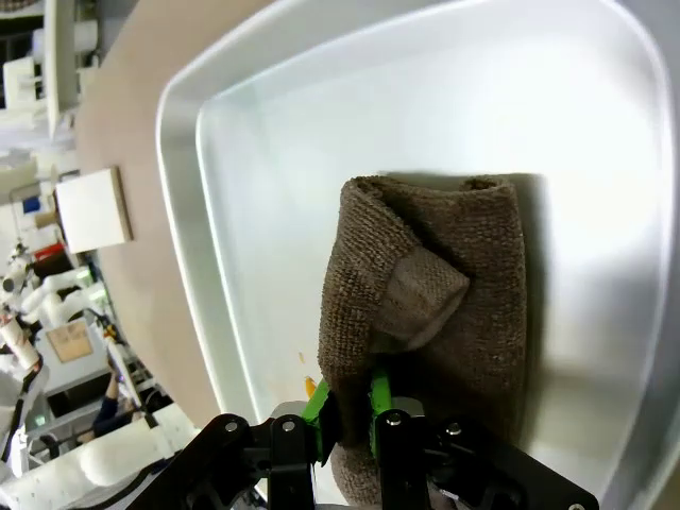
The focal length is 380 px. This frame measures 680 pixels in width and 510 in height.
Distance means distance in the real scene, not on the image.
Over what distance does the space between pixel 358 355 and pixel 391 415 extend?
25 millimetres

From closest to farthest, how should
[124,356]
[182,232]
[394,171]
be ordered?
1. [394,171]
2. [182,232]
3. [124,356]

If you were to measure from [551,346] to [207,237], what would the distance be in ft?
0.76

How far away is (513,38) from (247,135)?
15.2cm

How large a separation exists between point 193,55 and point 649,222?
0.27 meters

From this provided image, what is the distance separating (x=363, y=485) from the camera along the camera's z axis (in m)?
0.12

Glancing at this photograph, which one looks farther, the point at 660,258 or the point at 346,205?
the point at 346,205

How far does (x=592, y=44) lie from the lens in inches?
2.97

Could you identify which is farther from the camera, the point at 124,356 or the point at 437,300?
the point at 124,356

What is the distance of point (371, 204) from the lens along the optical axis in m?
0.11

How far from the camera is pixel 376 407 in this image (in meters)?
0.11

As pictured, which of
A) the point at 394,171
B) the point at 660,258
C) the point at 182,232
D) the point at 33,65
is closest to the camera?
the point at 660,258

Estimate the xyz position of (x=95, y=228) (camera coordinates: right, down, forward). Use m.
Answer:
(-0.350, -0.048, 0.477)

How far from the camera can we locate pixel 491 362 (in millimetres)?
110

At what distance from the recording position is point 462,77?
0.355ft

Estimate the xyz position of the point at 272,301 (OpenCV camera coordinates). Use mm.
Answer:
(-41, 24, 235)

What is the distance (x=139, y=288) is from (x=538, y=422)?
579 mm

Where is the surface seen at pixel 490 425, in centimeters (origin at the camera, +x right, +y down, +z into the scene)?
(5.1, 5.5, 11.8)

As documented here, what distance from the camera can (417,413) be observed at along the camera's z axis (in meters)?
0.10

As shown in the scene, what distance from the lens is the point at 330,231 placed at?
0.18 metres

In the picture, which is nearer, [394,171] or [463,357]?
[463,357]

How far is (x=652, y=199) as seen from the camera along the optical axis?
3.02 inches

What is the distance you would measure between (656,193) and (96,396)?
20.502 ft
